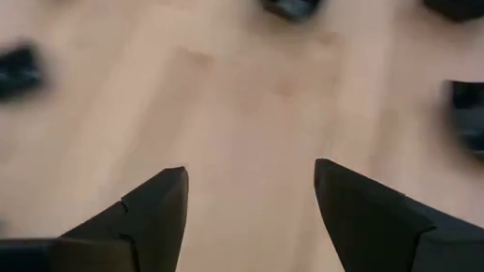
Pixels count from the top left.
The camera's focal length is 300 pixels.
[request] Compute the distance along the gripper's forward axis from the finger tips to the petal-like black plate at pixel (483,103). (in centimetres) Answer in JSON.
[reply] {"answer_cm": 19.0}
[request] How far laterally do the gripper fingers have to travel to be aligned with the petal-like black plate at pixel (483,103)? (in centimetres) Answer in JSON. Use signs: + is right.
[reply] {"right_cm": 25.1}
